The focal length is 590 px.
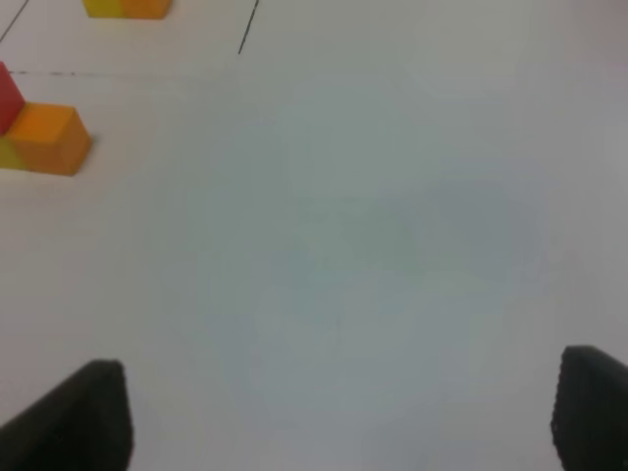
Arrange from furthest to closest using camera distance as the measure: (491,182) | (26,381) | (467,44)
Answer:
(467,44) → (491,182) → (26,381)

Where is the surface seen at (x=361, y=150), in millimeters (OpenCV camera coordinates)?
(42, -75, 500)

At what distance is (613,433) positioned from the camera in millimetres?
98

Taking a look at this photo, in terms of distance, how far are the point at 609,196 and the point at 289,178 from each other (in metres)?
0.248

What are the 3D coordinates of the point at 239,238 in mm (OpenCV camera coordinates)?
(-55, 0, 449)

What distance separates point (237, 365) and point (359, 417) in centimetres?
8.5

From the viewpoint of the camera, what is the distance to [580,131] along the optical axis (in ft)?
1.645

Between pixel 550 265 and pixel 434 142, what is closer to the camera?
pixel 550 265

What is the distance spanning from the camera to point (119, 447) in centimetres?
11.4

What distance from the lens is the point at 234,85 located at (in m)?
0.558

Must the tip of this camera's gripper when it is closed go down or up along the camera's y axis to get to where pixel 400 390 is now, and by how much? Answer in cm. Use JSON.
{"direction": "down", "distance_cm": 6.4}

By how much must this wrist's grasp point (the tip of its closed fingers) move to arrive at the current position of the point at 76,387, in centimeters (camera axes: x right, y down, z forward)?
(-4.5, -0.5, -1.7)

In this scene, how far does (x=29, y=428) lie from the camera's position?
0.090m

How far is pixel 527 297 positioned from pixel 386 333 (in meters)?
0.101

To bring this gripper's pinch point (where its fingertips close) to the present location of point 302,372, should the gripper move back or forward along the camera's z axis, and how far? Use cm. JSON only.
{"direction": "forward", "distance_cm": 26.3}

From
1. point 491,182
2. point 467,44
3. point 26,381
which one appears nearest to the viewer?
point 26,381

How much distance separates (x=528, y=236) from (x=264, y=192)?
0.671 feet

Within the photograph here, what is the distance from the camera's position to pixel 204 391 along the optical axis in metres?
0.378

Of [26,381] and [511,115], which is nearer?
[26,381]

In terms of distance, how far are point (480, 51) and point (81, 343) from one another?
0.438 metres

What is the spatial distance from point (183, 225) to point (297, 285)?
0.106 m

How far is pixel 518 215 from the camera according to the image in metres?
0.452

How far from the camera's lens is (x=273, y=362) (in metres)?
0.388

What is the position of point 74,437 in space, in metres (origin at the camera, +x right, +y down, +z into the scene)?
(-0.038, 0.032, 0.096)

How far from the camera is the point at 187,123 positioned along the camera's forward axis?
528 mm

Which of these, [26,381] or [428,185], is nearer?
[26,381]

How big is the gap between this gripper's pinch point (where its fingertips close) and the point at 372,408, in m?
0.260
